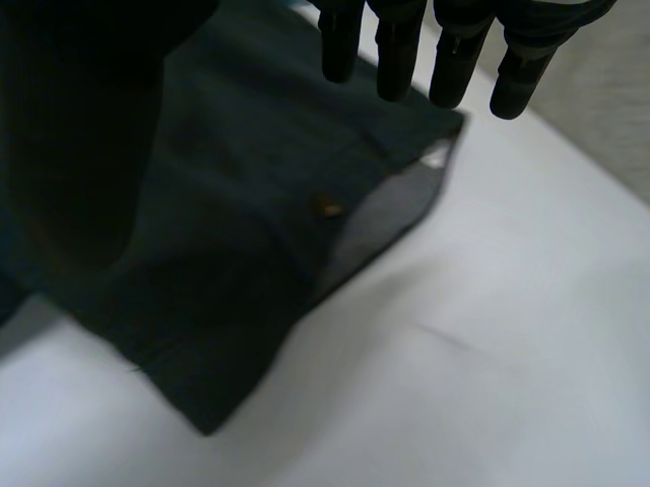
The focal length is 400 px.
Query: Give the depth of the spot at column 288, row 330 relative to the camera. Report lengths in centimeters.
Result: Around 20.4 cm
Query: How far away from the viewer does the spot at column 153, row 415 sit? Report lengths in centimeters.
Result: Around 16.6 cm
Query: Distance of the spot at column 499, row 277 from the lens? Report lengths in centimeters.
Result: Around 29.8 cm
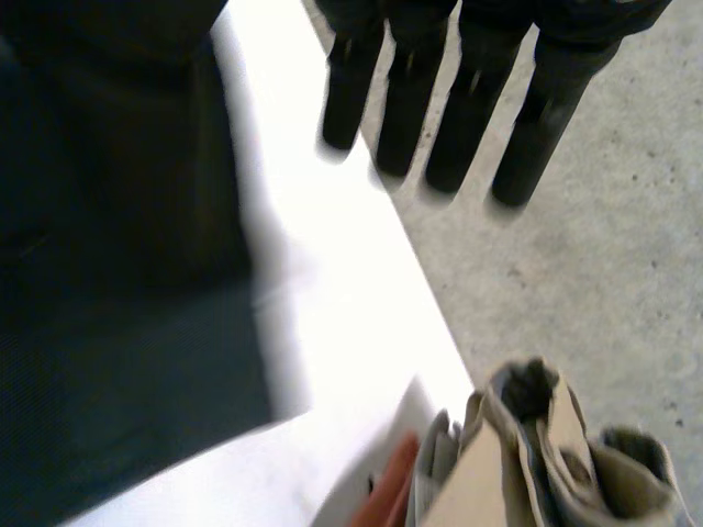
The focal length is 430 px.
Query: Give the depth of the spot at column 515, row 486 relative to the camera. Report lengths in centimeters.
Result: Around 20.0 cm
Query: How far away from the viewer does the spot at column 291, row 313 sit? Report lengths in centimeters.
Result: Around 27.7 cm
Query: Distance of the spot at column 261, row 445 from the lens? Report lengths in centimeters.
Result: Around 21.3 cm
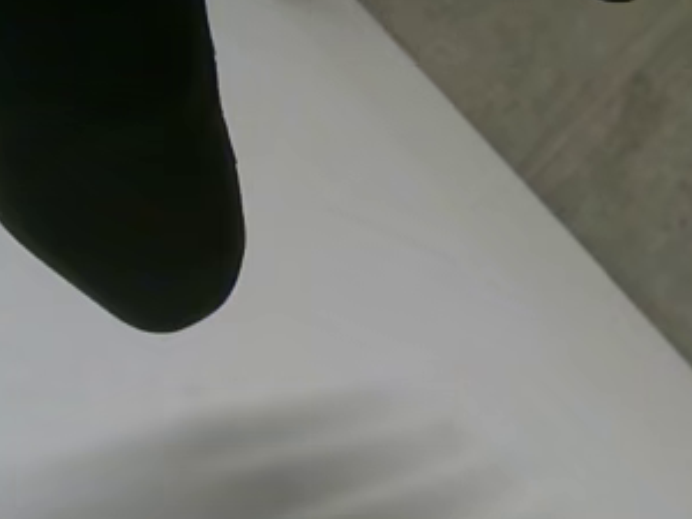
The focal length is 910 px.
Query: Give the depth of the spot at column 543, row 49 relative to the camera. Report lengths in centimeters.
Result: Around 70.8 cm
Query: How far away from the viewer does the spot at column 347, row 478 sit? Report lengths in centimeters.
Result: Around 28.7 cm
Query: Distance of the spot at column 379, row 455 from the lens? Report lengths in centimeters.
Result: Around 30.6 cm
